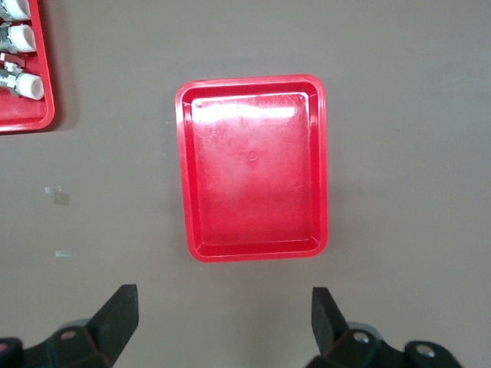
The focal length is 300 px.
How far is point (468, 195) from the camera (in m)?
0.571
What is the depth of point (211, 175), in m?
0.567
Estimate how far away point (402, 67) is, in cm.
53.8
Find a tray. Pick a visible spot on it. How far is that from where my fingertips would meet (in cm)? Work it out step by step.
Where the fingertips would meet: at (227, 293), depth ≈ 16.4 cm
Tray: at (251, 133), depth ≈ 55.6 cm
Ahead = object depth − fingertip depth = 55.6 − 16.4 = 39.2 cm
Right of the fingertips ≈ 1.8 cm
Down from the fingertips ≈ -15.6 cm
Total distance = √(ahead² + right² + down²) = √(39.2² + 1.8² + (-15.6)²) = 42.2 cm
